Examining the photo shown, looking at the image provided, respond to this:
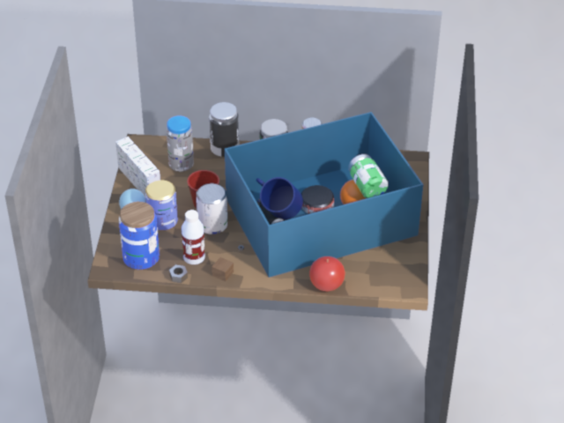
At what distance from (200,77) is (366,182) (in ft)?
2.43

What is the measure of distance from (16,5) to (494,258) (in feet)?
7.95

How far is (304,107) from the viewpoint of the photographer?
12.371ft

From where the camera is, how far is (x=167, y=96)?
378.6cm

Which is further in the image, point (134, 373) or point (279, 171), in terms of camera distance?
point (134, 373)

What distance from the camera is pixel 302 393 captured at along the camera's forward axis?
4108 mm

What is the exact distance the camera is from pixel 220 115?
3.41m

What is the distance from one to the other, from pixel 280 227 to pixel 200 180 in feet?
1.20

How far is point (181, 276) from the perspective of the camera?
3141 mm

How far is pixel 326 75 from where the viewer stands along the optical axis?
12.088 ft

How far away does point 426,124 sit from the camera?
12.381 ft

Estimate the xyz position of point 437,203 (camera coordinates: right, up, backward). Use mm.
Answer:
(563, 30, -4753)

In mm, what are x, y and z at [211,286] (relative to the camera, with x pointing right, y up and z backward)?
(-168, -180, -3144)

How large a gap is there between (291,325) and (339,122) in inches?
45.29

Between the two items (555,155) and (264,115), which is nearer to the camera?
(264,115)

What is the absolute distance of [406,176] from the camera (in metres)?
3.24

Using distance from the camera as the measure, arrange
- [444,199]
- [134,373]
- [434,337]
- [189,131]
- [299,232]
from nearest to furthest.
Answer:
1. [299,232]
2. [189,131]
3. [434,337]
4. [134,373]
5. [444,199]
